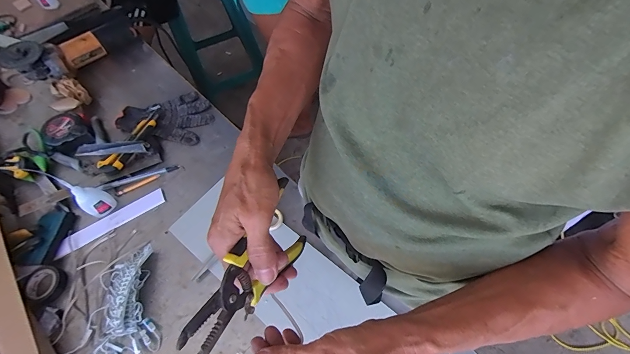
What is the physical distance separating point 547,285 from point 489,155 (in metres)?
0.155

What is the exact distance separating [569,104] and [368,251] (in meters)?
0.222

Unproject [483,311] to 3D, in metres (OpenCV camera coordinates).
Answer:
(0.147, 0.117, 0.268)

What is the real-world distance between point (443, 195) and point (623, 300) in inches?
7.09

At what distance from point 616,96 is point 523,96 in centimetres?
4.0

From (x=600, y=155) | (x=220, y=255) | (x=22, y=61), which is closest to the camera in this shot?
(x=600, y=155)

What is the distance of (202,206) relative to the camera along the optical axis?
1.998 ft

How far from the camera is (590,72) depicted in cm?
15.0

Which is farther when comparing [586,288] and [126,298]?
[126,298]

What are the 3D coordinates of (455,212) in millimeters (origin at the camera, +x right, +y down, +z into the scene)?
(130, 33, 285)

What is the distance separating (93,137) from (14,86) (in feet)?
1.094

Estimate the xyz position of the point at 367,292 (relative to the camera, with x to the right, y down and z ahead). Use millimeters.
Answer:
(65, 141, 384)

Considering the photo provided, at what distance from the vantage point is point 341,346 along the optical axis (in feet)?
0.799

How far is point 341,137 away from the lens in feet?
1.029

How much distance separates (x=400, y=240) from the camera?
0.997 ft

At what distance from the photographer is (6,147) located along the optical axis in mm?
695

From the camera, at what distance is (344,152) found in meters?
0.308

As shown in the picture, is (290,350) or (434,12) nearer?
(434,12)

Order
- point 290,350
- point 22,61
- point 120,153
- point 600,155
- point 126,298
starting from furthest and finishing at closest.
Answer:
point 22,61 → point 120,153 → point 126,298 → point 290,350 → point 600,155

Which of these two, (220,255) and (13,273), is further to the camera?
(13,273)

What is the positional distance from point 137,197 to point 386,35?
579 mm

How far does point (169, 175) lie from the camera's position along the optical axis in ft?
2.114

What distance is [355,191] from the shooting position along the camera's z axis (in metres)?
0.319
